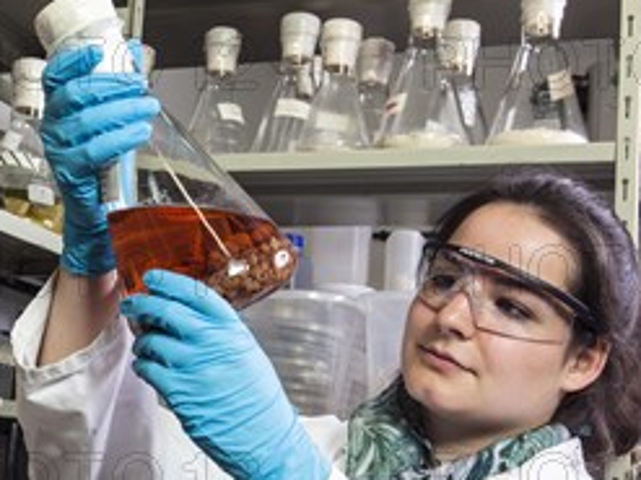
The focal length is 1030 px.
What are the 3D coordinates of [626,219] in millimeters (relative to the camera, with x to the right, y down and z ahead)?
(395, -23, 1446)

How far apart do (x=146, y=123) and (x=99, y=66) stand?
57 millimetres

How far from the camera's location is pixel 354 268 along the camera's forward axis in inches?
70.7

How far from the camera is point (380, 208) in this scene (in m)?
1.87

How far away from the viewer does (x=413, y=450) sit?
1120 mm

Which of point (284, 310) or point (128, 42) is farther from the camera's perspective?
point (284, 310)

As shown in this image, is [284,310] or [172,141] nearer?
[172,141]

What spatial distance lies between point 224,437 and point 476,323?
0.40 meters

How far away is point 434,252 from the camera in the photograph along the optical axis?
3.82 feet

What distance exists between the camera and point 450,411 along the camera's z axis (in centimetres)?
105

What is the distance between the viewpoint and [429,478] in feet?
3.55

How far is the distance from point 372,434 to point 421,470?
2.5 inches

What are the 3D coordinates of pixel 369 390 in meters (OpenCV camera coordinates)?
(0.08, 0.25, 1.70)

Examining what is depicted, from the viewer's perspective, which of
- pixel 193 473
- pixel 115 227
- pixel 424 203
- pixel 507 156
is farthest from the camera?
pixel 424 203

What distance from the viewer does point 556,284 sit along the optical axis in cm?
109

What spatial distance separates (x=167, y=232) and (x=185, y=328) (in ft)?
0.24

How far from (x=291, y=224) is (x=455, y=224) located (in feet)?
2.63

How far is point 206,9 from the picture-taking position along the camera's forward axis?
1.92m

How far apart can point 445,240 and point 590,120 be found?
197 cm

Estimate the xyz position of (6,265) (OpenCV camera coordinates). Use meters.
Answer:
(-0.48, 0.04, 1.53)

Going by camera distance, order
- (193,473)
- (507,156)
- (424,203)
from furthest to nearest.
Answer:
1. (424,203)
2. (507,156)
3. (193,473)

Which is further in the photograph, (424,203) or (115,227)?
(424,203)

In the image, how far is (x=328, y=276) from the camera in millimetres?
1788
